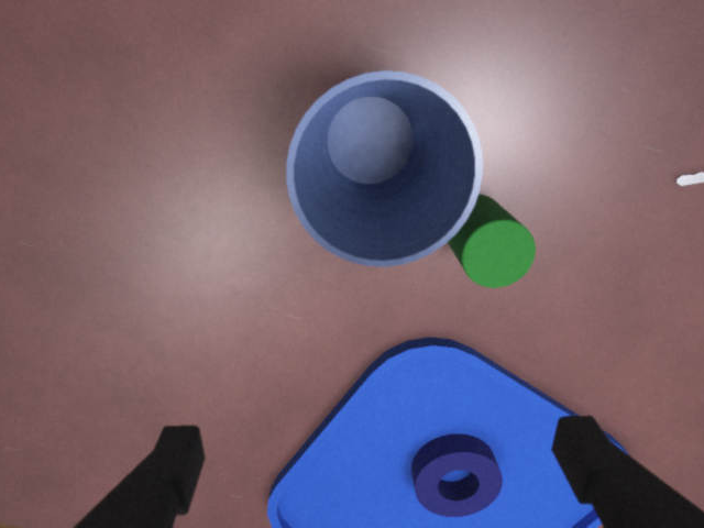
Of the spot at pixel (x=312, y=273) and the cylinder near (x=493, y=245), the one in front from the camera's view is the cylinder near (x=493, y=245).
The spot at pixel (x=30, y=309) appears at a camera distance of 12.7 inches.
The depth of the tray near (x=417, y=411) exceeds that of the spot at pixel (x=604, y=44) by 3.7 inches.
distance from the tray near (x=417, y=411) to the cylinder near (x=493, y=245) is roughly 6.4 inches
